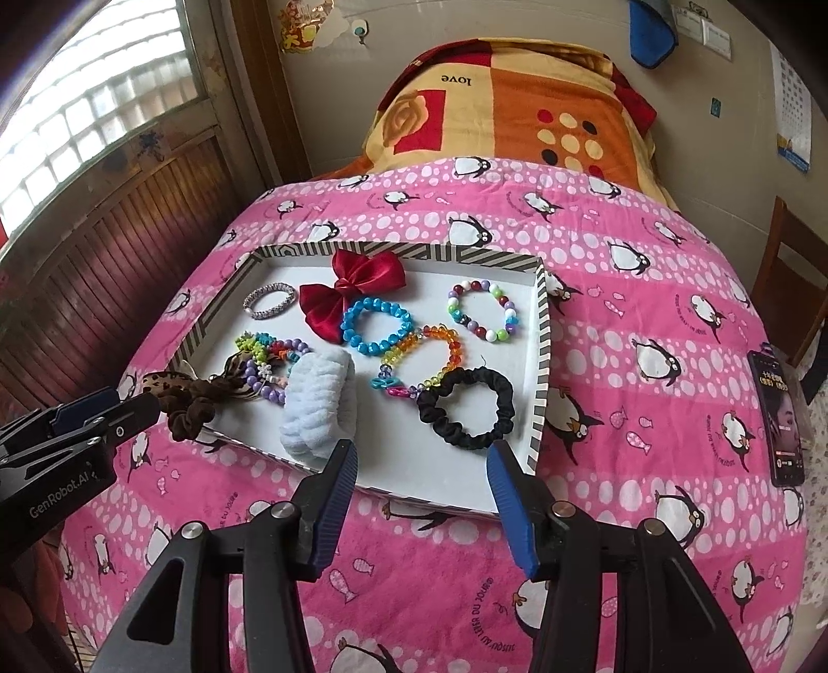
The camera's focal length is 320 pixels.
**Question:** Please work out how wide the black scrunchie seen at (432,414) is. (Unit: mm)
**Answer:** Approximately 65 mm.

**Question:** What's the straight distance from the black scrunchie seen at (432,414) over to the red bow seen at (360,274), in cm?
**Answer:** Just about 16 cm.

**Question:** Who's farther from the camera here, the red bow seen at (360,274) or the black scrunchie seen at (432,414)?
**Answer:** Probably the red bow.

